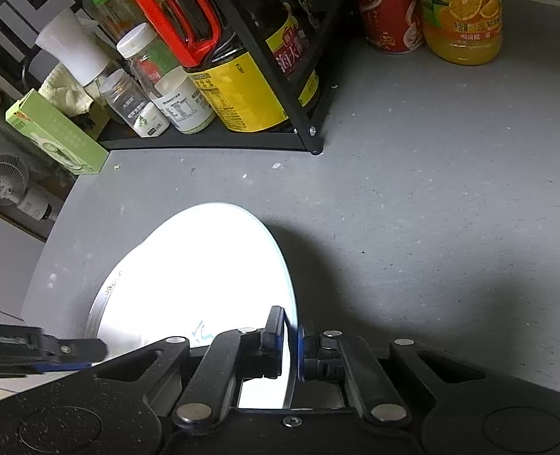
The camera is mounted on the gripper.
Prompt: Point x=165, y=36 is how far from point x=99, y=115? [inches]
Response: That's roughly 12.6 inches.

Prompt: Compared with point x=405, y=34, is point x=255, y=6 closer to the camera? Return a boolean.
Response: true

Prompt: Depth reading at point x=169, y=292? [inches]
Response: 8.5 inches or so.

Prompt: distance camera point x=165, y=36
[inches]
Response: Close to 7.9 inches.

Prompt: How far away does point x=442, y=341 sit from the point where this was shot? [inches]
Response: Roughly 6.7 inches.

Prompt: Straight-line distance, point x=442, y=341 to point x=266, y=173? [inches]
Response: They're about 7.6 inches apart.

Prompt: Tell me the distance between point x=255, y=6 and point x=405, y=34. [inches]
Response: They're about 6.3 inches apart.

